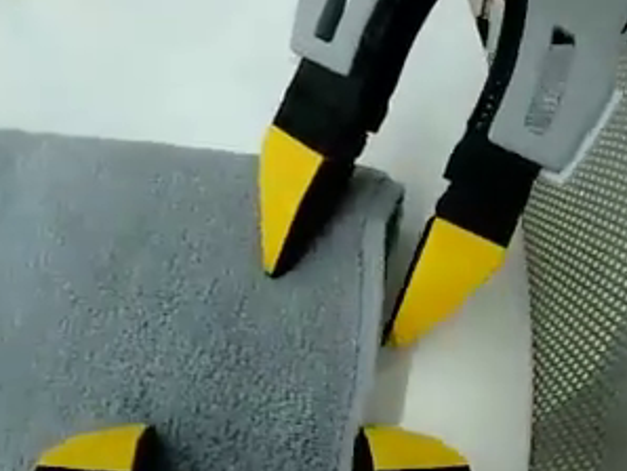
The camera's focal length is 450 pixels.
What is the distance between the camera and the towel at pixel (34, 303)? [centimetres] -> 13.7
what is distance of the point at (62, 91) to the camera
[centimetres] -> 23.7
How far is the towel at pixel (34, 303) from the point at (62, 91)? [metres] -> 0.163
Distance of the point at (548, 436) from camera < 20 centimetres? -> yes
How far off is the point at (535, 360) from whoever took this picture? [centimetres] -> 14.2
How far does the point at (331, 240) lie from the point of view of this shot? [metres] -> 0.156
